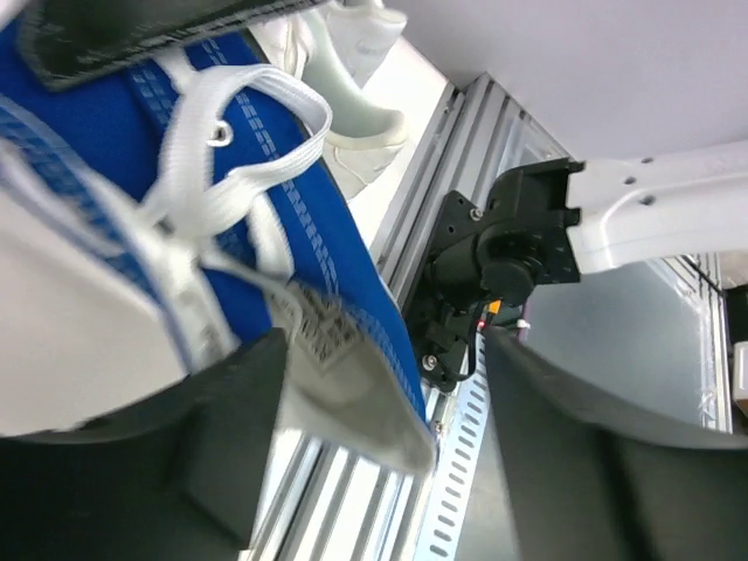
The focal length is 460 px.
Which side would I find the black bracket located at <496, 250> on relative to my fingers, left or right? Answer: Right.
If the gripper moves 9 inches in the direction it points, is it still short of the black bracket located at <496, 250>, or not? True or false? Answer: False.
